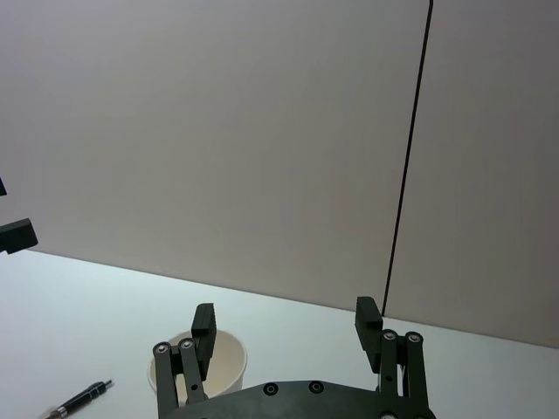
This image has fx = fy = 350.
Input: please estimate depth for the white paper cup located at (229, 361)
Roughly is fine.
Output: 348 millimeters
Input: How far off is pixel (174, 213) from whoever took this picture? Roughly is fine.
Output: 599 millimeters
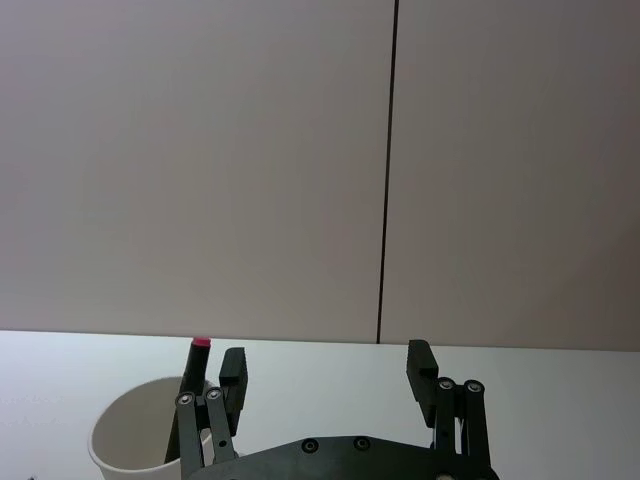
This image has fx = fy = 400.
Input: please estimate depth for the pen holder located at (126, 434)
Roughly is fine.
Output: 291 millimeters
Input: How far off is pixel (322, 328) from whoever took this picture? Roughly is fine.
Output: 541 millimeters
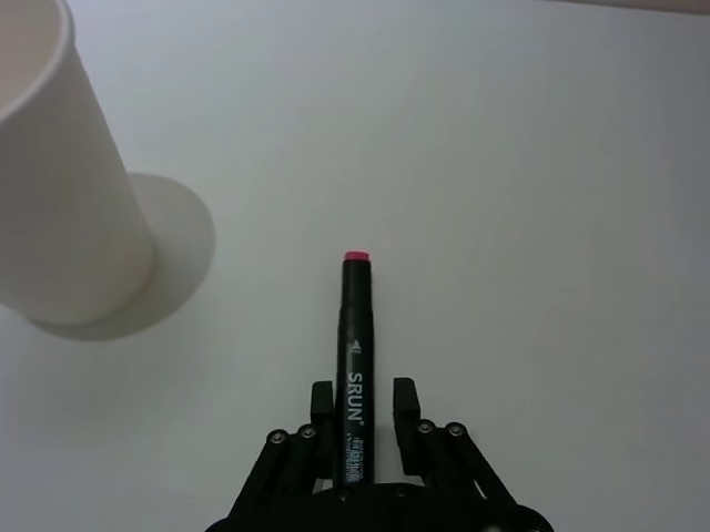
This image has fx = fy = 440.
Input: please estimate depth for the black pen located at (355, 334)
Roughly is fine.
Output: 176 millimeters
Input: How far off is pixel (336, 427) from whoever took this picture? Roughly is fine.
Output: 164 millimeters
